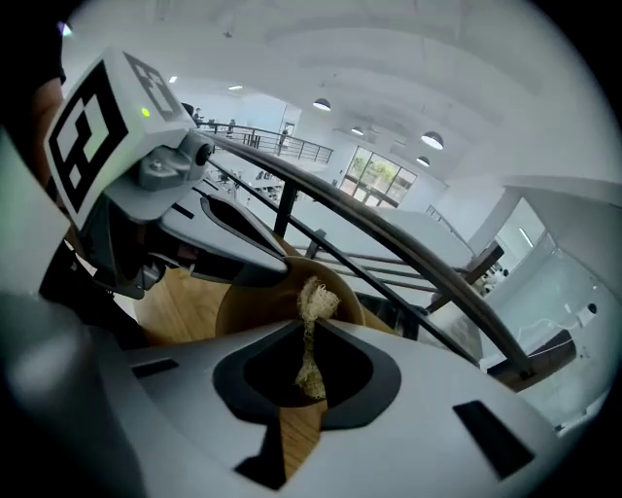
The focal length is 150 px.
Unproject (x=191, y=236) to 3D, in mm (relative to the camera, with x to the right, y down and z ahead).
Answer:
(-65, -6, 69)

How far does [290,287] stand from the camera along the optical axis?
141mm

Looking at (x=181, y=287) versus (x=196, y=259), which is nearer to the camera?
(x=196, y=259)

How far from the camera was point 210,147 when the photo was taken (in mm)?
86

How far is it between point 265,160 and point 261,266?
0.74 metres

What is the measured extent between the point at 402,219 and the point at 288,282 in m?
1.97

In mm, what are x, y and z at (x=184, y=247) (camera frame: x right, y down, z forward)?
(-75, 0, 72)

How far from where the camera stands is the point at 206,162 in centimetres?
9.3

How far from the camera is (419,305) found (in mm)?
1752

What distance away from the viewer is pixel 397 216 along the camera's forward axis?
1681 mm

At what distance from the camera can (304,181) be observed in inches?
22.37

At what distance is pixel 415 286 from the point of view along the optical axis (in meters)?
1.75

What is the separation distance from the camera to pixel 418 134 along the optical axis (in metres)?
3.66

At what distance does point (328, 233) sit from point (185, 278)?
217.4cm

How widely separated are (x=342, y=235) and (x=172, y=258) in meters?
2.29

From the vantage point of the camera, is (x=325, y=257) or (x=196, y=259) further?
(x=325, y=257)

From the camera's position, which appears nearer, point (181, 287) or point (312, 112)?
point (181, 287)

